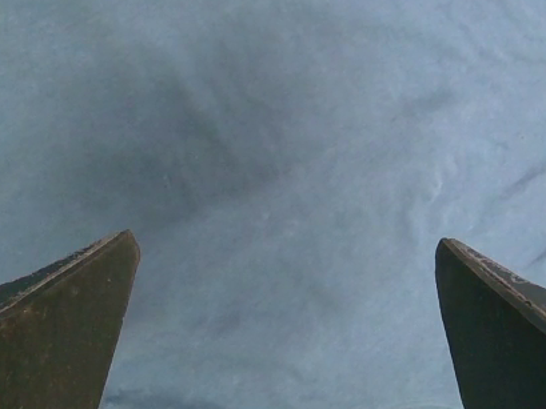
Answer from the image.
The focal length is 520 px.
Comparing how far the point at (80, 0) and the point at (34, 340) are from the camera, the nearer is the point at (34, 340).
Comparing how far the point at (466, 327) and the point at (347, 41) are from the camera, the nearer is the point at (466, 327).
Comparing how far the point at (397, 236) and the point at (274, 184) are from the camera, the nearer is the point at (274, 184).
The point at (395, 205) appears at a camera distance of 276 mm.
The point at (80, 0) lies at a distance from the point at (395, 205) of about 177 mm.
